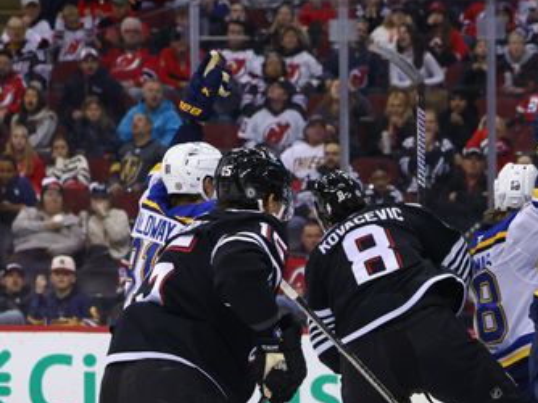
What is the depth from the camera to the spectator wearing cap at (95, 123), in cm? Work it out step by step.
Edges: (92, 95), (92, 159)
Real size across the view ≈ 34.2 cm
Size in pixels = 159 − 95 = 64 px
Focal length ≈ 3660 px
Distance from the camera = focal length × real size ÷ size in pixels = 3660 × 34.2 ÷ 64 = 1955.8 cm
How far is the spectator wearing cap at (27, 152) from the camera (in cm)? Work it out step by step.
Edges: (10, 130), (40, 184)
Real size across the view ≈ 33.3 cm
Size in pixels = √((40 − 10)² + (184 − 130)²) = 62 px
Distance from the camera = focal length × real size ÷ size in pixels = 3660 × 33.3 ÷ 62 = 1965.8 cm
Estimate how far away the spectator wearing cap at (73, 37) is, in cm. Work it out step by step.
Edges: (72, 4), (72, 62)
Real size across the view ≈ 32.6 cm
Size in pixels = 62 − 4 = 58 px
Distance from the camera = focal length × real size ÷ size in pixels = 3660 × 32.6 ÷ 58 = 2057.2 cm
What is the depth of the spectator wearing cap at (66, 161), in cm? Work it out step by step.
Edges: (62, 135), (62, 185)
Real size across the view ≈ 26.3 cm
Size in pixels = 185 − 135 = 50 px
Distance from the camera = focal length × real size ÷ size in pixels = 3660 × 26.3 ÷ 50 = 1925.2 cm
